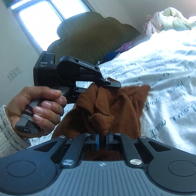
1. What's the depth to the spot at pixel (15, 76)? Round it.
1.05 m
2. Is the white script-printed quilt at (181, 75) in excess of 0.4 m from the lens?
no
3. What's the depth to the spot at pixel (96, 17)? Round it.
1.48 m
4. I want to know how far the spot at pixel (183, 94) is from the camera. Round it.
0.16 m
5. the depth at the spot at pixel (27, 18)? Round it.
1.07 m
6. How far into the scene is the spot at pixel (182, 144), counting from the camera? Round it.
0.10 m
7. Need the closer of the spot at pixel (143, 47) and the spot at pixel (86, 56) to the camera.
the spot at pixel (143, 47)
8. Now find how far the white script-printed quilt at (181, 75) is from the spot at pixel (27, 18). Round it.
1.77 m
